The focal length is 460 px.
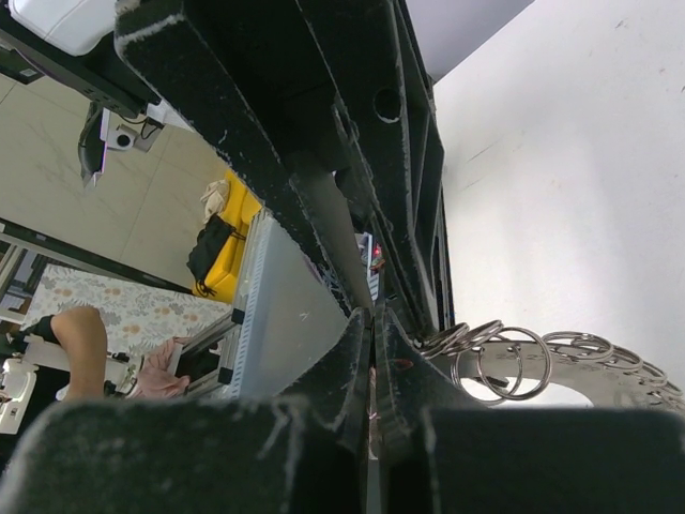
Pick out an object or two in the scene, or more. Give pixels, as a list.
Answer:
- keyring (577, 359)

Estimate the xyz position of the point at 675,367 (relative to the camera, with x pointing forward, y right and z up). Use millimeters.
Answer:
(300, 231, -77)

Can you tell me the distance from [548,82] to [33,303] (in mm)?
2513

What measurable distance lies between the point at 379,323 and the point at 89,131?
0.79 meters

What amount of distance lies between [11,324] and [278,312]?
2.20m

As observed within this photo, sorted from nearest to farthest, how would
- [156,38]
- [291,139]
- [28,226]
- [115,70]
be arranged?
[156,38] < [291,139] < [115,70] < [28,226]

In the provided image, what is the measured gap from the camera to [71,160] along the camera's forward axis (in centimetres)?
260.6

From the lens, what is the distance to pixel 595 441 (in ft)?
0.10

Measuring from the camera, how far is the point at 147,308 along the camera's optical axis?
98.62 inches

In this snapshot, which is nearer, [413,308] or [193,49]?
[193,49]

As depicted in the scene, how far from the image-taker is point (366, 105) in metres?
0.12

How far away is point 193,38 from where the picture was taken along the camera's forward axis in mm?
113

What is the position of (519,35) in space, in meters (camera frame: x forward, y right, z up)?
(0.608, 0.241, 0.300)

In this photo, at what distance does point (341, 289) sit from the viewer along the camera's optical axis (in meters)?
0.15

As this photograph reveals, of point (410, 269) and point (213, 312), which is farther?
point (213, 312)

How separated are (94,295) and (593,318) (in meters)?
2.54

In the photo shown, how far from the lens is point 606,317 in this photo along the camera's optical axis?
0.35 m

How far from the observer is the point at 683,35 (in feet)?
1.33
